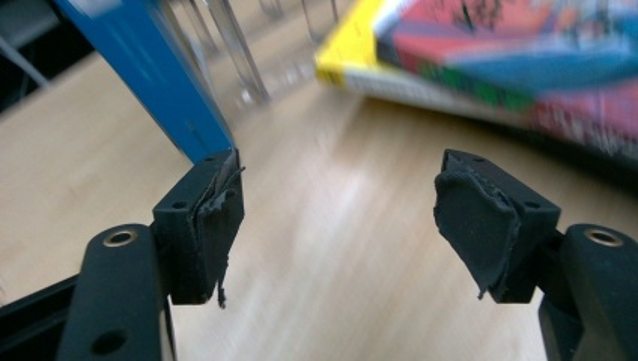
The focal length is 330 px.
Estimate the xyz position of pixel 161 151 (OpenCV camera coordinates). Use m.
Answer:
(-0.127, -0.024, 0.264)

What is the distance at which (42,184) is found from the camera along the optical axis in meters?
0.268

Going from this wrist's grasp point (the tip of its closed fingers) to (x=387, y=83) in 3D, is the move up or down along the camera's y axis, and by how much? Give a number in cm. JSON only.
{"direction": "up", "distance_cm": 5.9}

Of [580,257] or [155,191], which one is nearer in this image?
[580,257]

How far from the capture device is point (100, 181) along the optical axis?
0.257m

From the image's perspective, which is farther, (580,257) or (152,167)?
(152,167)

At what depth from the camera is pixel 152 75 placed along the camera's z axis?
0.166m

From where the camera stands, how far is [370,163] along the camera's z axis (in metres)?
0.219

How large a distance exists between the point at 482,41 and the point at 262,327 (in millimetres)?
185

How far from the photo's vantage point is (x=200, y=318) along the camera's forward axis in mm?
180

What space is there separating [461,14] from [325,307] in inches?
6.83

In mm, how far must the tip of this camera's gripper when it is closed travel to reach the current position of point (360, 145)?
123

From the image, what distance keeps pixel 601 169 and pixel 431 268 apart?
107 millimetres

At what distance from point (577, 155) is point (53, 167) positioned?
38.4 centimetres

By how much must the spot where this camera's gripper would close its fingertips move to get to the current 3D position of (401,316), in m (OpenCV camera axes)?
(0.031, 0.066, 0.050)

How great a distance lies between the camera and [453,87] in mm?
168

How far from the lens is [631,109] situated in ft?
0.417

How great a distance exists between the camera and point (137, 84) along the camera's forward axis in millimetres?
165

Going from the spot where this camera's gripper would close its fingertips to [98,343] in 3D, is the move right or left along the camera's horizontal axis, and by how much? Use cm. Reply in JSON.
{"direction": "left", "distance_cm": 4.3}

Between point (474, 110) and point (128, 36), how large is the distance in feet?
0.569

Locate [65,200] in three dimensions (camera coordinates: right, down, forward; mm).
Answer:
(-198, 16, 253)

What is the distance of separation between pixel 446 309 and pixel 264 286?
3.81 inches

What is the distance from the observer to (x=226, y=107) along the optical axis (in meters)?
0.281

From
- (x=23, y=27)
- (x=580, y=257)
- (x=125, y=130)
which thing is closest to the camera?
(x=580, y=257)

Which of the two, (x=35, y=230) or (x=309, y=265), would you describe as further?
(x=35, y=230)

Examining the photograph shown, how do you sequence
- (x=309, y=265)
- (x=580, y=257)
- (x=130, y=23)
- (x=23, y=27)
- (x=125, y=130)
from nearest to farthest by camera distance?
1. (x=580, y=257)
2. (x=130, y=23)
3. (x=309, y=265)
4. (x=125, y=130)
5. (x=23, y=27)

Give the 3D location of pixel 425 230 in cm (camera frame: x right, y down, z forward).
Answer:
(6.0, 2.8, 18.5)
